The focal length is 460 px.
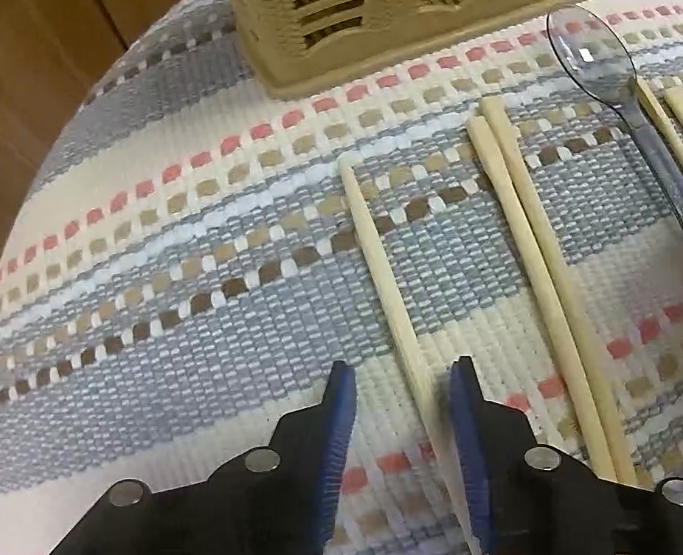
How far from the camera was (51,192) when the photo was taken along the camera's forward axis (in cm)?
17.7

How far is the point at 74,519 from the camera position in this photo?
132 mm

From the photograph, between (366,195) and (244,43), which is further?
(244,43)

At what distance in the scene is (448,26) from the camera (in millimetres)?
158

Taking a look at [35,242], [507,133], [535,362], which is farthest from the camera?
[35,242]

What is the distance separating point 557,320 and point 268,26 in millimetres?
134

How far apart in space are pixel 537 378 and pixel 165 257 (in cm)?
13.2

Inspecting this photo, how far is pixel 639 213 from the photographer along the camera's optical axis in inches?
5.24

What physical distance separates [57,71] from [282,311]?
24.7 cm

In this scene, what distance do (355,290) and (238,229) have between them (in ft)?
0.15

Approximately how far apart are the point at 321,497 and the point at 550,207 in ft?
0.38

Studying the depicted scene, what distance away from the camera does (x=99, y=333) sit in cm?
15.2

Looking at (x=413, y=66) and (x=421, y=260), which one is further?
(x=413, y=66)

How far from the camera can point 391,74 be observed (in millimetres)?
165

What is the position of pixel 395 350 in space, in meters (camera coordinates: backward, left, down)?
(-0.134, -0.016, 0.022)

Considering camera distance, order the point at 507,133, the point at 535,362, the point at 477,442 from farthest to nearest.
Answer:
the point at 507,133 → the point at 535,362 → the point at 477,442

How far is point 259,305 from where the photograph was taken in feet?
0.48

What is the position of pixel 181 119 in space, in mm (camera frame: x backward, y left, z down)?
(-175, 69, -65)

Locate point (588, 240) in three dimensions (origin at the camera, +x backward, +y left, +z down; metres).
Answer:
(-0.134, -0.081, -0.012)

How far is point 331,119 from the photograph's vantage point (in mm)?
163

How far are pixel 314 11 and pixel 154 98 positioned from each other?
0.09 meters

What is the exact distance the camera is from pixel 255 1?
12.4cm

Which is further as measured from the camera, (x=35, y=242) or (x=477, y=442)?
(x=35, y=242)
